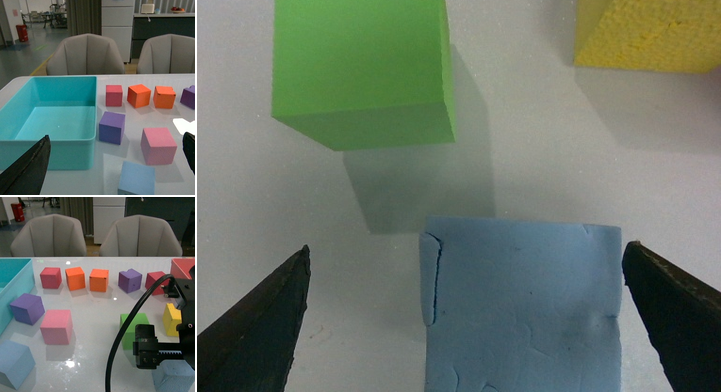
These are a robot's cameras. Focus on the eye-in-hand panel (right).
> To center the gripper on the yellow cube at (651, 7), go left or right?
right
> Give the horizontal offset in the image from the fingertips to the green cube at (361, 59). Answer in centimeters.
left by 3 cm
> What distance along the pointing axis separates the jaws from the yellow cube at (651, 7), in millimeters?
69 mm
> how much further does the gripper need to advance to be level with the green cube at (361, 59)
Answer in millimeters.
61 mm
